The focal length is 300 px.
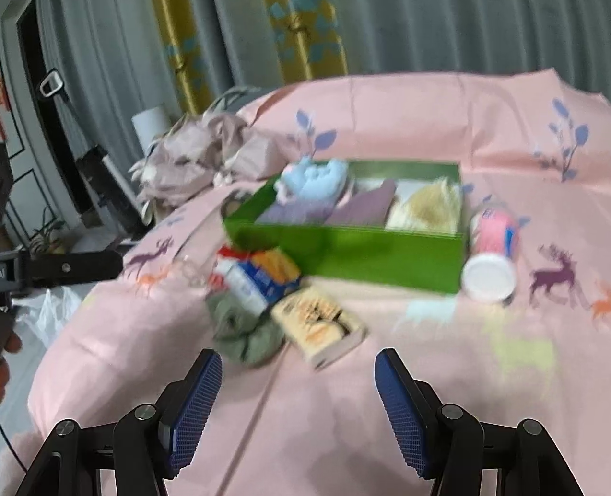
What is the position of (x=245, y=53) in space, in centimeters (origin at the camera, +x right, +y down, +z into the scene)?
(-21.7, -73.5, 91.8)

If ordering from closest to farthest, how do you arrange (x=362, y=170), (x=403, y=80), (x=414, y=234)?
(x=414, y=234) → (x=362, y=170) → (x=403, y=80)

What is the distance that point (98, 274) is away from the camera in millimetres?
140

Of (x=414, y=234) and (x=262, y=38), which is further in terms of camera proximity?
(x=262, y=38)

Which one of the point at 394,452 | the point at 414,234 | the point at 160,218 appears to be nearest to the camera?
the point at 394,452

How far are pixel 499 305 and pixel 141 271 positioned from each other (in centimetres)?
48.0

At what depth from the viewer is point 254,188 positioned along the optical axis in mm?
599

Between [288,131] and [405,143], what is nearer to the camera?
[405,143]

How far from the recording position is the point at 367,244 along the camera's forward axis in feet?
0.909

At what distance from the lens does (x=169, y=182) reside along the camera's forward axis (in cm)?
59.0

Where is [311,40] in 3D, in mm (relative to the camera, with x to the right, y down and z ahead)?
(25, -740, 859)

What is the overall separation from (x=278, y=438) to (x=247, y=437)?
2.5 centimetres

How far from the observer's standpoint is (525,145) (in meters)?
0.456

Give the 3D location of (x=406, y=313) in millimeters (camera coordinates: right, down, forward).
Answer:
(96, 60, 264)

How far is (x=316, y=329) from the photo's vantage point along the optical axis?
0.781ft

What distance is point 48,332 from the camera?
0.588 m

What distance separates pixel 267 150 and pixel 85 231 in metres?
2.282

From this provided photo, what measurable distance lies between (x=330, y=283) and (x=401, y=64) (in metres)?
0.923

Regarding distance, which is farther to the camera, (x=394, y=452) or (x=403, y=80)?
(x=403, y=80)

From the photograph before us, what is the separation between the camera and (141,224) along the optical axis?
130.3 centimetres

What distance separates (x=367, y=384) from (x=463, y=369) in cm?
8.0

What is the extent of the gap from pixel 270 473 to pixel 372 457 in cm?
7.1

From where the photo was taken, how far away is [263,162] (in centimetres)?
60.8
